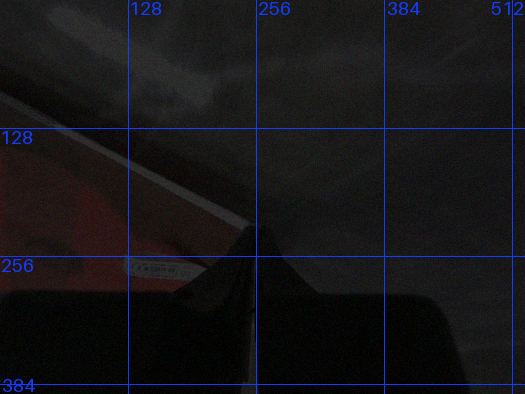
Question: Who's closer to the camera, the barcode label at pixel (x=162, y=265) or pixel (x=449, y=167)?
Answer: Pixel (x=449, y=167)

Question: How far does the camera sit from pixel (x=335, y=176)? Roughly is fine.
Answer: Roughly 0.16 meters

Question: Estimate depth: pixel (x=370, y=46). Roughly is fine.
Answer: Roughly 0.13 meters

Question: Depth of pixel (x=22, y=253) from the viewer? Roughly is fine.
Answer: Roughly 0.23 meters

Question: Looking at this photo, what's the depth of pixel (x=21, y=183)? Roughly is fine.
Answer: Roughly 0.19 meters

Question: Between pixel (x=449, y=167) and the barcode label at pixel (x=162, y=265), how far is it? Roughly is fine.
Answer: Roughly 0.17 meters

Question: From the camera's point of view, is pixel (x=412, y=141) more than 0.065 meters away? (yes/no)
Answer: Yes

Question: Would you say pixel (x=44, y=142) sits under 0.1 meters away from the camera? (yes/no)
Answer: No

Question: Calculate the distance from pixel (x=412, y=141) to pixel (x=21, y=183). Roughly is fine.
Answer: Roughly 0.22 meters

